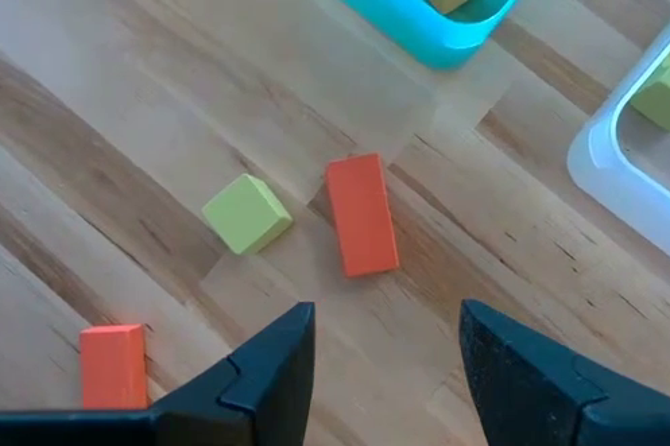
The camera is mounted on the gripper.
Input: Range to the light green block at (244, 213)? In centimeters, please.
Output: ~21.5 centimeters
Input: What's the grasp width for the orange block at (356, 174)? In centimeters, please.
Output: ~2.9 centimeters
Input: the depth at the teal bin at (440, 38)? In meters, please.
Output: ~0.187 meters
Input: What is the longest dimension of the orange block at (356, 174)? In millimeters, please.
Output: ~61 millimeters
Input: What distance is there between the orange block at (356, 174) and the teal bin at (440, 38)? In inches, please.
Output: ~2.9 inches
